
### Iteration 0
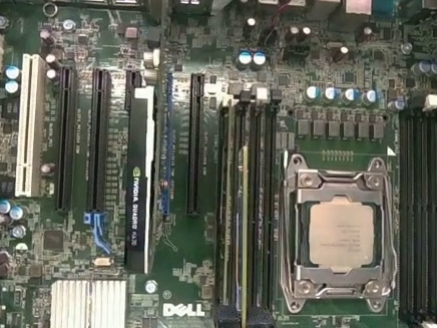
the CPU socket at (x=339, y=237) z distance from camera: 25.6 cm
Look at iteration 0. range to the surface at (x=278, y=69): 26.9 cm

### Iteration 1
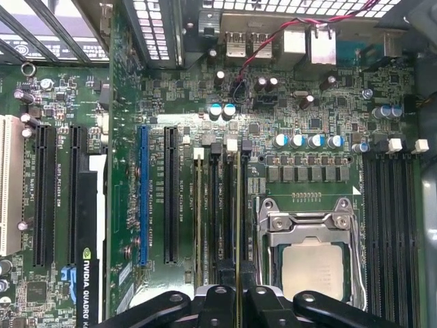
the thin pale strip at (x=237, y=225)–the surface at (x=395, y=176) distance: 12.5 cm
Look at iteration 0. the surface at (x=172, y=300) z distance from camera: 25.1 cm
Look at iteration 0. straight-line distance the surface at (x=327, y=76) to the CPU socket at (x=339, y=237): 10.8 cm
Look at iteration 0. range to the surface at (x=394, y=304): 26.4 cm
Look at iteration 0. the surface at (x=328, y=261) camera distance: 25.5 cm
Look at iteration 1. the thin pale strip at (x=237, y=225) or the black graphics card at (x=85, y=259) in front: the black graphics card
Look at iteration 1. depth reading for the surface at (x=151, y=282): 18.1 cm
